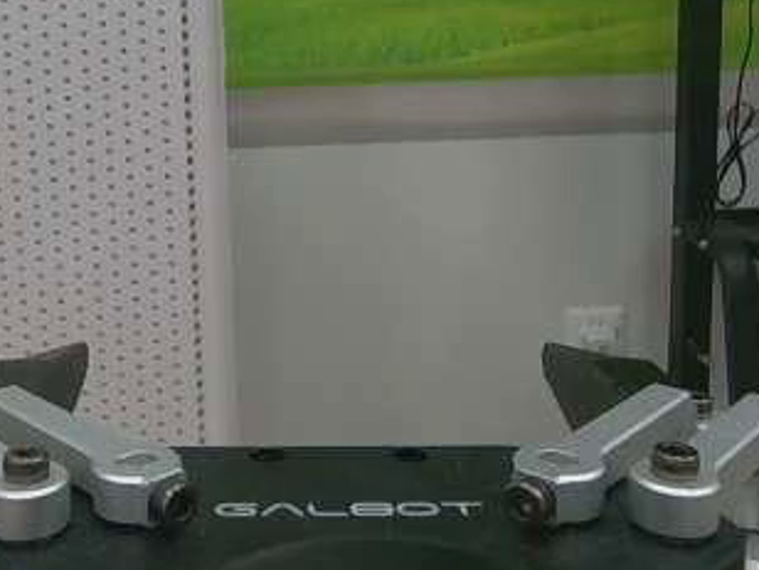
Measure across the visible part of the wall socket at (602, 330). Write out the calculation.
Physical size: about 9.5 cm
Endpoints: (563, 330), (627, 330)
Size in pixels = 627 - 563 = 64 px
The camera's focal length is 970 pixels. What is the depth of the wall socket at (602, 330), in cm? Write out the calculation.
Distance from the camera = focal length * physical size / size in pixels = 970 * 9.5 / 64 = 144.0 cm
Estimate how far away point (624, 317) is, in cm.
143.8
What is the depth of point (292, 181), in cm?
140.7
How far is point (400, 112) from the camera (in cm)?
139.1
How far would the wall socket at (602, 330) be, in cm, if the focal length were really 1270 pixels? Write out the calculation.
Distance from the camera = focal length * physical size / size in pixels = 1270 * 9.5 / 64 = 188.5 cm
